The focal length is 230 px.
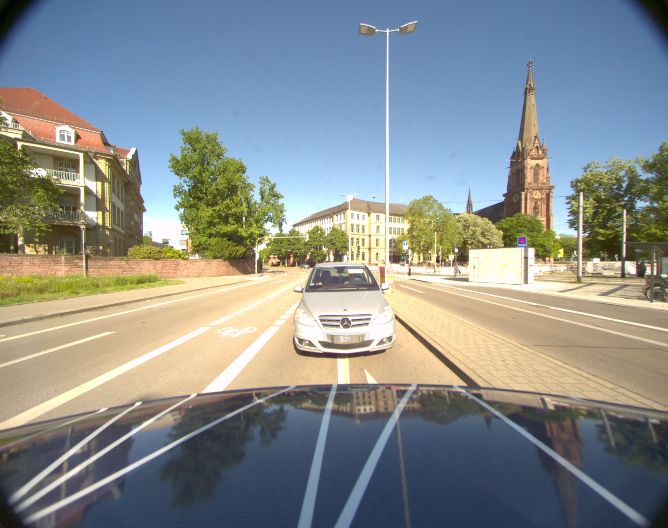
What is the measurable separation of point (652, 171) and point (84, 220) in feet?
269

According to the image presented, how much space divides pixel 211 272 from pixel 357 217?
56.4 m

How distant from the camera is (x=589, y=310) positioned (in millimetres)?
8610

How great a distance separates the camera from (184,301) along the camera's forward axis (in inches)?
459

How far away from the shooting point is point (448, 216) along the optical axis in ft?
198

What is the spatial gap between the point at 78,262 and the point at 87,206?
1445 cm

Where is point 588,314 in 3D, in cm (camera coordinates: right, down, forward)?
(868, 163, 805)

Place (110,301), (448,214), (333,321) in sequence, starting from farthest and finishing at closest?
(448,214), (110,301), (333,321)

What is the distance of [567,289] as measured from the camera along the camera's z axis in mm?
15969

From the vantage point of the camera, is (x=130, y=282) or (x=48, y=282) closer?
(x=48, y=282)

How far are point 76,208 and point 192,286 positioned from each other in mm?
29550

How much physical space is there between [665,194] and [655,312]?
52.2 metres

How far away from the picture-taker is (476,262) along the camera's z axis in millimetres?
19590

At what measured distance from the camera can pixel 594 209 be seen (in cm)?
4127

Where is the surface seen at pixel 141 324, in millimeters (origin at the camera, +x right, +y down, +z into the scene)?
(-5901, 1757, 7137)

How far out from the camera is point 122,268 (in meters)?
21.9

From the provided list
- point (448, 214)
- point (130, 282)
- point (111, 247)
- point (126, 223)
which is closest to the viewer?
point (130, 282)

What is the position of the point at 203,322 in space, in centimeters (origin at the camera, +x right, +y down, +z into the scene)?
(-404, 172, 717)

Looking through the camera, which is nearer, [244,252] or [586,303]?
[586,303]

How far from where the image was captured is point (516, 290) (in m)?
14.2

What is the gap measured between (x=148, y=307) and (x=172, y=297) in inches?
133

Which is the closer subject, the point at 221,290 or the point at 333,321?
the point at 333,321

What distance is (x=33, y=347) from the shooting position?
528cm
